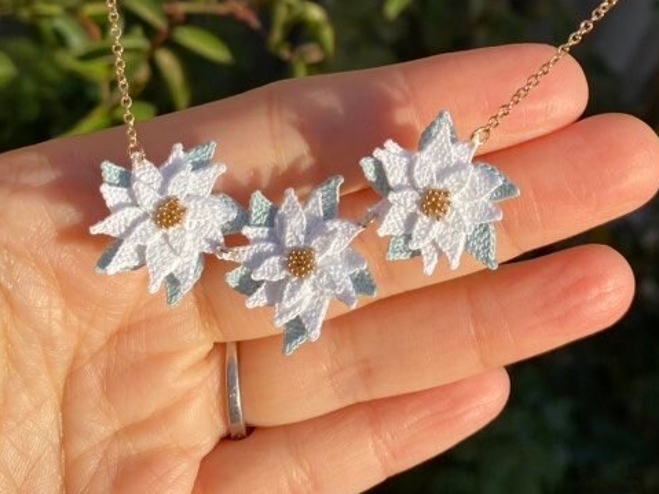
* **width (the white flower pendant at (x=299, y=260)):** 2.9 centimetres
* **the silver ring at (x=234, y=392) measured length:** 1.9 centimetres
